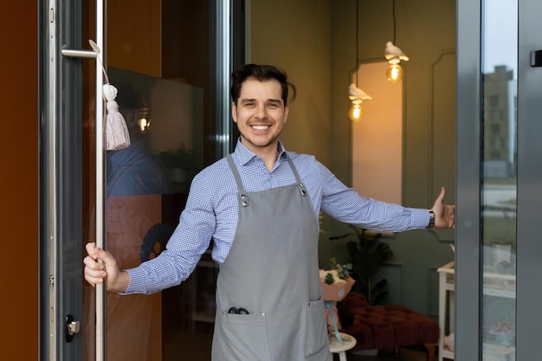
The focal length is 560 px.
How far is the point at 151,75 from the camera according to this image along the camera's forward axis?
192 cm

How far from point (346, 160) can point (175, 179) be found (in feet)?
10.6

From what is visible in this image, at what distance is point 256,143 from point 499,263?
802 mm

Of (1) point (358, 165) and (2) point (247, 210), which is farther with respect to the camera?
(1) point (358, 165)

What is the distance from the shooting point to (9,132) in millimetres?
2424

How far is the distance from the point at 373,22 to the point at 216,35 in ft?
9.77

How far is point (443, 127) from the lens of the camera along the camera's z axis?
4.66 meters

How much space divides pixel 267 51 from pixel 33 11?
1.66 meters

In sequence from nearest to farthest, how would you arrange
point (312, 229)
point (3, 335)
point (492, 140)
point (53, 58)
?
point (492, 140) → point (53, 58) → point (312, 229) → point (3, 335)

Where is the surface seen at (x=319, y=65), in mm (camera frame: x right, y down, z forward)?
(419, -1004, 4926)

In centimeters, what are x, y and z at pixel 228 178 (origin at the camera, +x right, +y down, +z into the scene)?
(-13, -1, 168)

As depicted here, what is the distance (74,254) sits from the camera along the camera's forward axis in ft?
4.80

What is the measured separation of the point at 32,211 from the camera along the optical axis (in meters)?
2.52

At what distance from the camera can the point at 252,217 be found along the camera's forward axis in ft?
5.39

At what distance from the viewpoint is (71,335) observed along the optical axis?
4.75ft

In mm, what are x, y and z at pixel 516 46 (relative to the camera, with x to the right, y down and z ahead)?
(465, -254, 1070)

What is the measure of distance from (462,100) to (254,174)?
0.75 metres

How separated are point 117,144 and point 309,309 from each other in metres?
0.78

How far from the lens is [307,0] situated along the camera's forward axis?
4.62 meters

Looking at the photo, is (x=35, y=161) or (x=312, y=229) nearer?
(x=312, y=229)

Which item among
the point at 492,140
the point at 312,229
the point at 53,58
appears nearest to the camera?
the point at 492,140

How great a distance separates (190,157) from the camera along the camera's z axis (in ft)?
7.26
